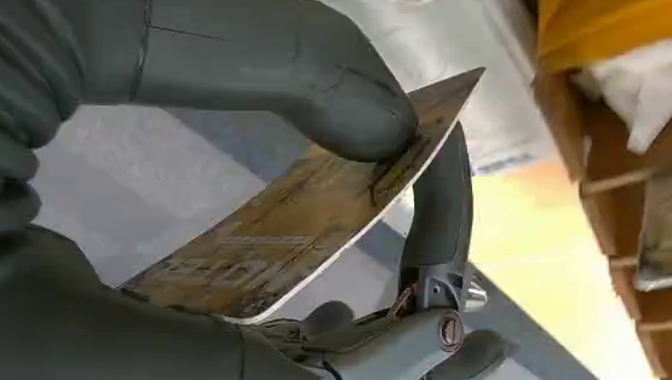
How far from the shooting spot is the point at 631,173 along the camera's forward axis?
0.426ft

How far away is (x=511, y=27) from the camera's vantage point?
166 mm

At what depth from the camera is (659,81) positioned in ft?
0.41

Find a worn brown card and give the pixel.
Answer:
[293,228]

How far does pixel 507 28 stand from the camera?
165 millimetres

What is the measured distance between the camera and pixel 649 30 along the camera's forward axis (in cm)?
12.1
